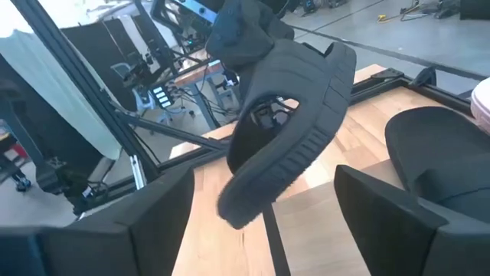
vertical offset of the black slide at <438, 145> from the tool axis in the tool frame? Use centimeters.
Down by 3 cm.
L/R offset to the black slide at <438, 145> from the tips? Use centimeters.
Right by 16 cm.
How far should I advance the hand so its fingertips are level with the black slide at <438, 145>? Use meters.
0.10 m.
